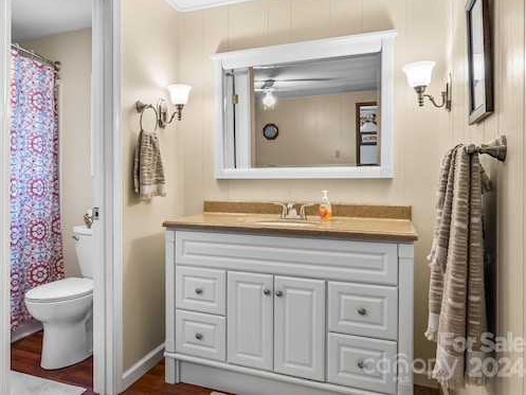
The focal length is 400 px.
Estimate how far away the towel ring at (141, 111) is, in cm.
242.8
